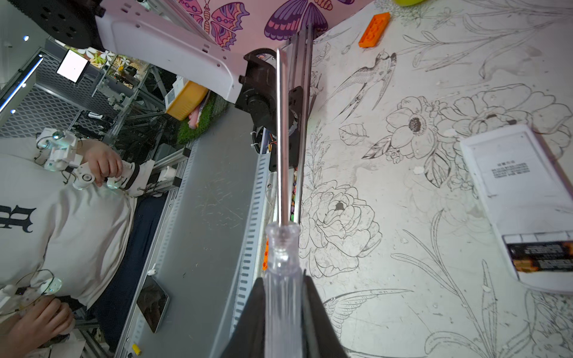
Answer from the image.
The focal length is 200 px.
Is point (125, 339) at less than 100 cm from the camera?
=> Yes
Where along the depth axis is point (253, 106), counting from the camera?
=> 35.4 cm
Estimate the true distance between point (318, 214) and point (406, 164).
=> 14.4 cm
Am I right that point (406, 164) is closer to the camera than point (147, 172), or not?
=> Yes
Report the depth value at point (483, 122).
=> 24.1 cm
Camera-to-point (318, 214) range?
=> 33.3 cm
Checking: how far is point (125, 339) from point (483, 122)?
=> 88.9 cm
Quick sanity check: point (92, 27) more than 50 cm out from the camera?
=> No
